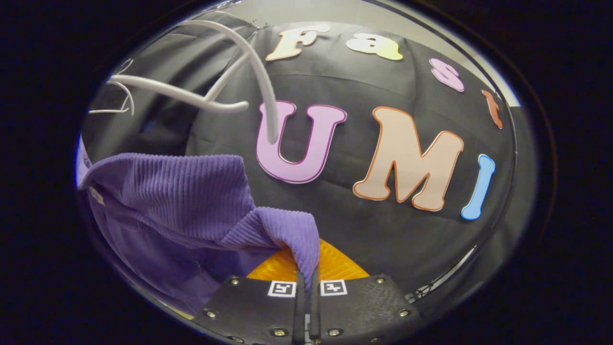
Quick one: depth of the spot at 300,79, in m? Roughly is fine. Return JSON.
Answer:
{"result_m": 0.42}
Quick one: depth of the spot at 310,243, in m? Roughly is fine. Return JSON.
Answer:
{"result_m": 0.11}
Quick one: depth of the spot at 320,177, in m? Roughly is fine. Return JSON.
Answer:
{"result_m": 0.43}
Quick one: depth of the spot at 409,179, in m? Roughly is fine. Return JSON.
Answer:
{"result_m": 0.36}
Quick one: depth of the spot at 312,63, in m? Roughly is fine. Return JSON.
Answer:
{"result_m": 0.41}
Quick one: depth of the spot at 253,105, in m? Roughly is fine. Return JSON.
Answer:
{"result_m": 0.48}
